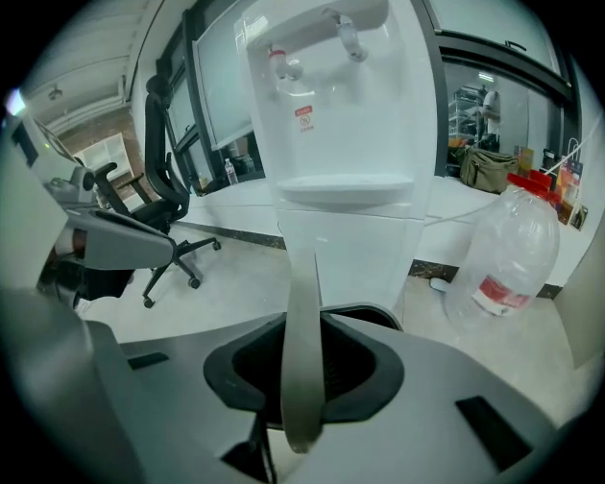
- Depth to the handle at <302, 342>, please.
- roughly 7.8 cm
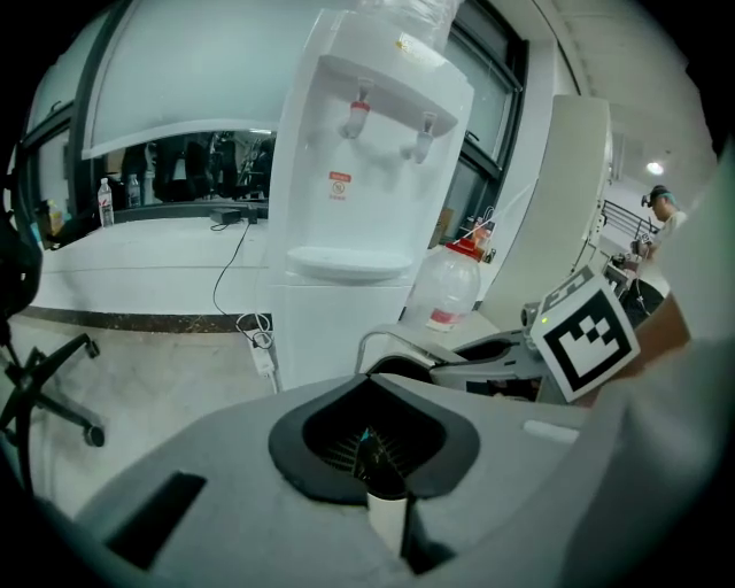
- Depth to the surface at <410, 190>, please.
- roughly 29.0 cm
